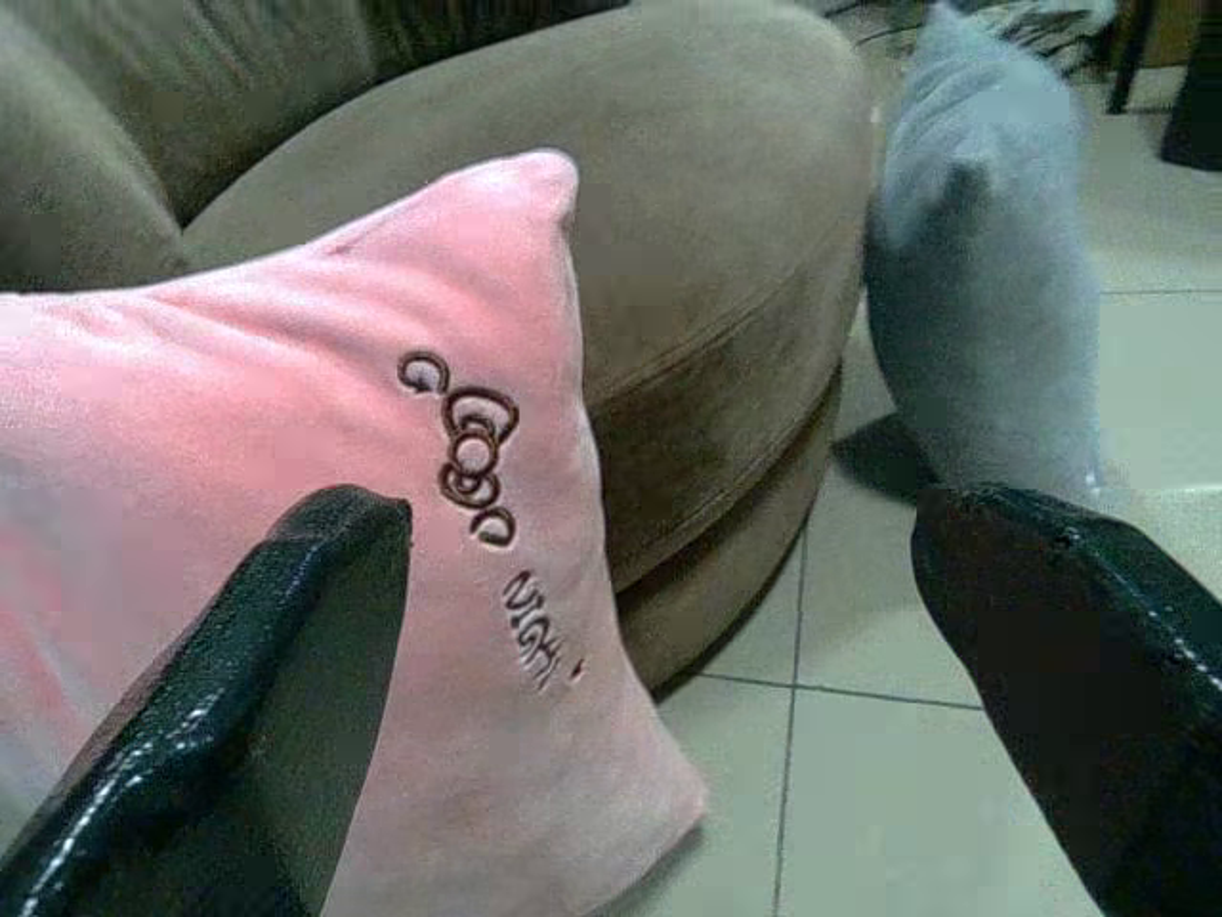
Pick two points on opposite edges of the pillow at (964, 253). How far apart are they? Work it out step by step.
Actual size ~ 13.9 cm
Edges: (867, 253), (1085, 253)
Size in pixels = 1085 - 867 = 218 px
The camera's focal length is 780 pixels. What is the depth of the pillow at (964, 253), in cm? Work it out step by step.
Depth = focal length * actual size / size in pixels = 780 * 13.9 / 218 = 49.7 cm
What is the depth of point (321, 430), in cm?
21.8
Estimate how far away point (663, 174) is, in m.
0.431
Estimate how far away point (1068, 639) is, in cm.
7.5
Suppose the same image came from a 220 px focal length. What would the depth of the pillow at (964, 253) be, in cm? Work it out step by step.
Depth = focal length * actual size / size in pixels = 220 * 13.9 / 218 = 14.0 cm
